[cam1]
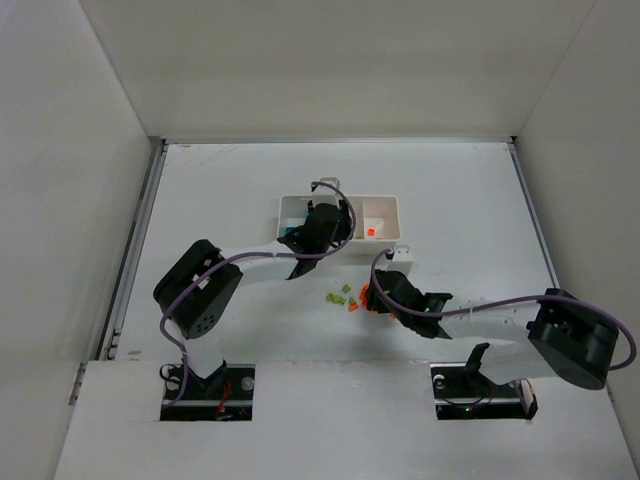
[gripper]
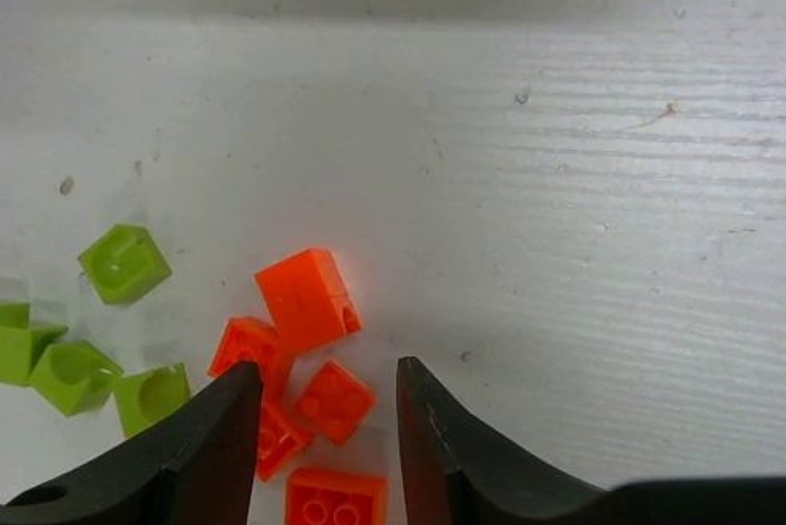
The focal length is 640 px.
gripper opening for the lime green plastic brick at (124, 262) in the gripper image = 0.8 in
